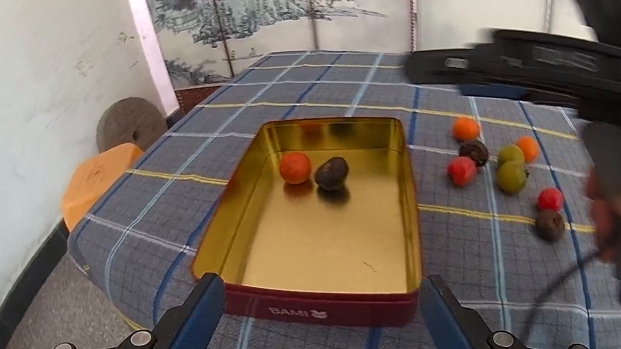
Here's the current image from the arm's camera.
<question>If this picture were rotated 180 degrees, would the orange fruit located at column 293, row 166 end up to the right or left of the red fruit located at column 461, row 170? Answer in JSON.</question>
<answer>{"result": "right"}</answer>
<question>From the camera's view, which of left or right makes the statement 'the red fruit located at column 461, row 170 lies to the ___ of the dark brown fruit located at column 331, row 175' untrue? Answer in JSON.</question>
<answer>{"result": "left"}</answer>
